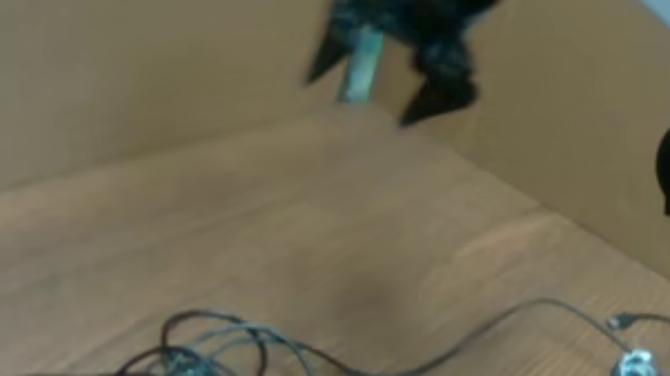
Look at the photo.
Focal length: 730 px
Prompt: What's the distance from my viewpoint to the surface at (444, 38)? [inches] Round it.
Response: 22

Prompt: Depth to the surface at (272, 172), please. [inches] Round it.
Response: 40

Prompt: Any idea how far the surface at (444, 38) is from the surface at (415, 114)? [inches] Round it.
Response: 4

Prompt: i need the depth for the surface at (537, 365)
[inches] Round it.
Response: 31

